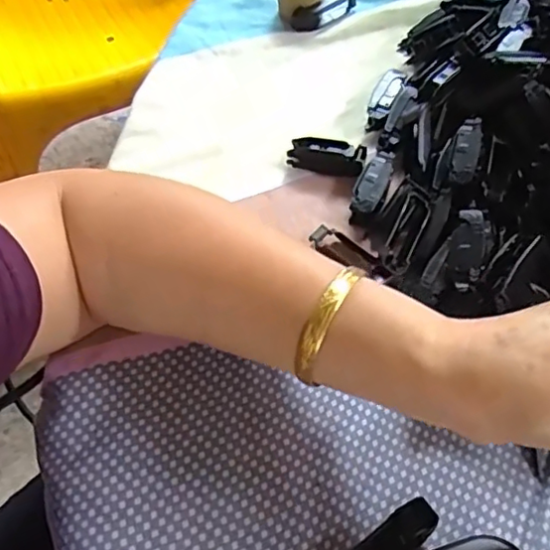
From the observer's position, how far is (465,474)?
0.286 meters

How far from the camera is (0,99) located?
1.065m

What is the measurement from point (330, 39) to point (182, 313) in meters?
0.271

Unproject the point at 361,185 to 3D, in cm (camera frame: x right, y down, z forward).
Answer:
(5.2, -5.4, 35.8)

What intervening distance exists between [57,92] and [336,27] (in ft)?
2.472

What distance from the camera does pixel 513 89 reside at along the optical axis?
342mm

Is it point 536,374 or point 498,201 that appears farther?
point 498,201

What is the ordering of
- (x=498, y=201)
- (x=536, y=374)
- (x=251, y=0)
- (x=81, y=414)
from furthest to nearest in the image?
(x=251, y=0)
(x=498, y=201)
(x=81, y=414)
(x=536, y=374)

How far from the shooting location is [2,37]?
1229mm

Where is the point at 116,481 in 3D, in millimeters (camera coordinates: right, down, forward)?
(-73, 95, 293)

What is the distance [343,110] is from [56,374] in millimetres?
244

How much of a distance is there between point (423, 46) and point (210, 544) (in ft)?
1.120

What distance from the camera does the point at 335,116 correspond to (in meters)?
0.411

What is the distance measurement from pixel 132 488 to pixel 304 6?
1.154 ft

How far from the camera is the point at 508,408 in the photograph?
198 mm

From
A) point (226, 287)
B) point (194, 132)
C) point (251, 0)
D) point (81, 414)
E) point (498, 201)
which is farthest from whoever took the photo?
point (251, 0)

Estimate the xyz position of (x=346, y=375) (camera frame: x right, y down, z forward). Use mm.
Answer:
(29, 40, 243)

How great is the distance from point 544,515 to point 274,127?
276 millimetres

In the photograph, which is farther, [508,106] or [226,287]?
[508,106]

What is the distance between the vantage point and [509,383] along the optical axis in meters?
0.196

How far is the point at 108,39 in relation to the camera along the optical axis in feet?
3.841

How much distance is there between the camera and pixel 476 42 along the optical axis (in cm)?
38.2

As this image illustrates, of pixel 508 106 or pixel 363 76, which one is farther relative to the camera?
pixel 363 76
